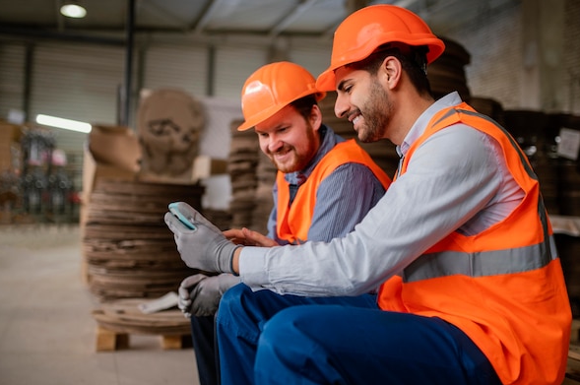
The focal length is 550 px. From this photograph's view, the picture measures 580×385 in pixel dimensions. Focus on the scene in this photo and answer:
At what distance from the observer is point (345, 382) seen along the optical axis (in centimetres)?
140

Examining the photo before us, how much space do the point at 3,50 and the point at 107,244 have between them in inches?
591

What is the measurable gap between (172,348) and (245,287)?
6.59 ft

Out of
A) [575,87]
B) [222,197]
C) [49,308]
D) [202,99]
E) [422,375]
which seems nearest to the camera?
[422,375]

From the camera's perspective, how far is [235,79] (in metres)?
18.8

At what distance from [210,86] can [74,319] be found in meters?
14.7

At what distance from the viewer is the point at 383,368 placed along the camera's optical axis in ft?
4.66

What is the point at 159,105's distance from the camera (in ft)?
28.6

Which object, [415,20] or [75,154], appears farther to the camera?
[75,154]

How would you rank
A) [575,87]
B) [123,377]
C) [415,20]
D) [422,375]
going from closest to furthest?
[422,375], [415,20], [123,377], [575,87]

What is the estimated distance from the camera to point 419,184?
145cm

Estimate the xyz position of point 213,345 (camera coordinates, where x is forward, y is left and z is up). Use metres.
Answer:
(2.41, 0.34, -0.67)

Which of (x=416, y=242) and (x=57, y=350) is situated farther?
(x=57, y=350)

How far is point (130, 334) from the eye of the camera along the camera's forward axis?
3926mm

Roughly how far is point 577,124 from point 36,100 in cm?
1638

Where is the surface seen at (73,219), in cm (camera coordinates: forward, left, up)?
(1747, 686, -84)

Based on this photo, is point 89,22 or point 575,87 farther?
point 89,22

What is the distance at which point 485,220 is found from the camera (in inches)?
60.4

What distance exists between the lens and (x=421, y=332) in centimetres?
147

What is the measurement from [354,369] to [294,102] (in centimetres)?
150

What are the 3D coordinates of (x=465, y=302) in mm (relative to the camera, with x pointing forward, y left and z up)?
(1552, -492, -310)

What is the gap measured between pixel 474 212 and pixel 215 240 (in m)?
0.79

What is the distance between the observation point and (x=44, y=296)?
5.45m
